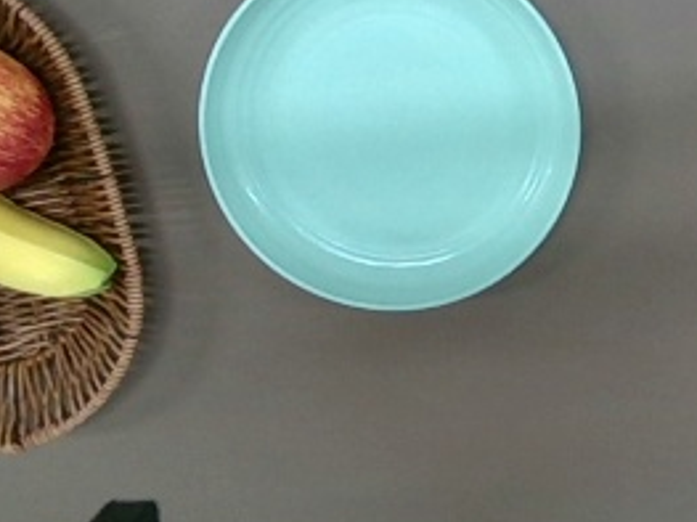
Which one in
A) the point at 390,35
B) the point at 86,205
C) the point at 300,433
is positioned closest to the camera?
the point at 390,35

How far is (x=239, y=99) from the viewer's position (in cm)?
55.6

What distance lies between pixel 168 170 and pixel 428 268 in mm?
153

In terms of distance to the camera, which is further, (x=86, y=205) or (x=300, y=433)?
(x=300, y=433)

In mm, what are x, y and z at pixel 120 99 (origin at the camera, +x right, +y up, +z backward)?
(-121, 89, -579)

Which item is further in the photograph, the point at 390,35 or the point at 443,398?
the point at 443,398

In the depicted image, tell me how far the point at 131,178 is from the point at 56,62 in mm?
81

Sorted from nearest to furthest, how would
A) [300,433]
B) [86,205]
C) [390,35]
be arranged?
[390,35] < [86,205] < [300,433]

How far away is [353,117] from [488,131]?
0.073 meters

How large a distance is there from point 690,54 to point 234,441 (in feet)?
1.134

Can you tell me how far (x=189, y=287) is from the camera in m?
0.610

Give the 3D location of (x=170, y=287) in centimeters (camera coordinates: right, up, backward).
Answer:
(-9.8, -1.3, -61.2)

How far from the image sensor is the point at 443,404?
2.002 ft

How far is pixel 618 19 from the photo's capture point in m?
0.519

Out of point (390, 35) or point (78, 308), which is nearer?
point (390, 35)

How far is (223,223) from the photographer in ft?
1.948

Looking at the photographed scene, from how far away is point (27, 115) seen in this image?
0.531 meters

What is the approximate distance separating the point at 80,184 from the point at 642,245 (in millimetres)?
308

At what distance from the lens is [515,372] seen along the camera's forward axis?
0.596 meters

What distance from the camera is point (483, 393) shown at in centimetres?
60.4

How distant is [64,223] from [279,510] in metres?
0.211

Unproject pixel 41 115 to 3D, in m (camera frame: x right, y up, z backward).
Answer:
(-0.151, 0.074, -0.539)

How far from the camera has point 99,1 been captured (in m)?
0.562
